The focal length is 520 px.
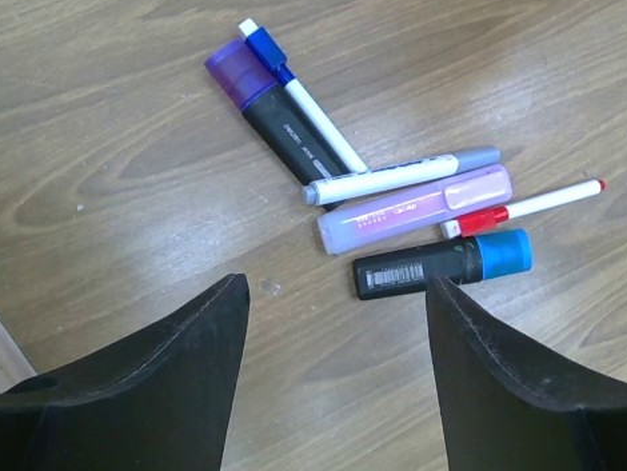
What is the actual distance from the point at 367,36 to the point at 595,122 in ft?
0.524

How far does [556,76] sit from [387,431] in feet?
0.808

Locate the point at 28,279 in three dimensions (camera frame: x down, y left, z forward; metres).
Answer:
(0.023, 0.149, 0.286)

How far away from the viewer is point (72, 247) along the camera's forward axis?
0.289 meters

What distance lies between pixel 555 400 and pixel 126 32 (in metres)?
0.299

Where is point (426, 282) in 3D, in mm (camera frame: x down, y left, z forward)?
(27, -65, 296)

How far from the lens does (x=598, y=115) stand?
1.068 feet

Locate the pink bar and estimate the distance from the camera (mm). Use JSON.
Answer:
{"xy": [415, 208], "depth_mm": 296}

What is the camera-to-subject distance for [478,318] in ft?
0.347

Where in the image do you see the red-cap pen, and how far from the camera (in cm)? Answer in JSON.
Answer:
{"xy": [522, 208], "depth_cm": 30.8}

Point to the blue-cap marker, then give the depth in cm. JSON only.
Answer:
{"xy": [440, 266], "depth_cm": 29.6}

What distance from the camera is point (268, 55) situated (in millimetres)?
289

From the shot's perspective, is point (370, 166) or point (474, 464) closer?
point (474, 464)

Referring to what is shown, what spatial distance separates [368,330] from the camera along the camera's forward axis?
1.001ft

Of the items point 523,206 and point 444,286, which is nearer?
point 444,286

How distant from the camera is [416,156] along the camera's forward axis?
1.020 ft

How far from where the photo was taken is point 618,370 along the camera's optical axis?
32.3 centimetres

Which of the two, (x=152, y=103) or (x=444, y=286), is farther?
(x=152, y=103)

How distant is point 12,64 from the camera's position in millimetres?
288
